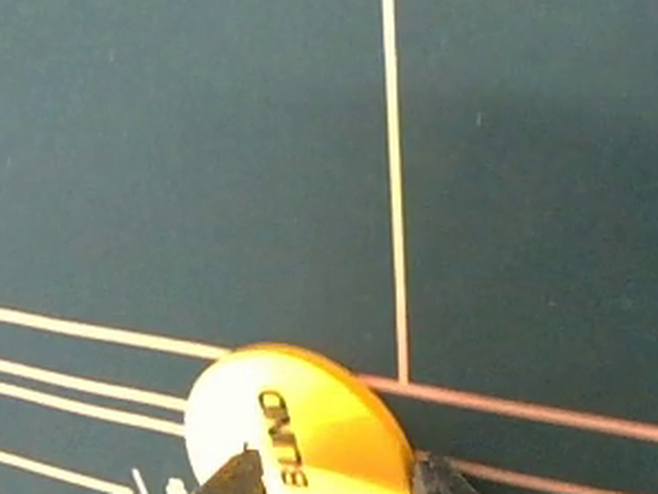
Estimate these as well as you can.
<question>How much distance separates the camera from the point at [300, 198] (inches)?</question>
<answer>5.5</answer>
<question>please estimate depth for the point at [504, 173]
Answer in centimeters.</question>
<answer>12.3</answer>
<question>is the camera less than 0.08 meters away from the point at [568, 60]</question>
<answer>No.</answer>
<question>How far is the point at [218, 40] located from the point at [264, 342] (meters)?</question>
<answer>0.051</answer>
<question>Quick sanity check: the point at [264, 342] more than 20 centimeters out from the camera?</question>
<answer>No.</answer>
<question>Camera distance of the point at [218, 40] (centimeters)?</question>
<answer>13.8</answer>
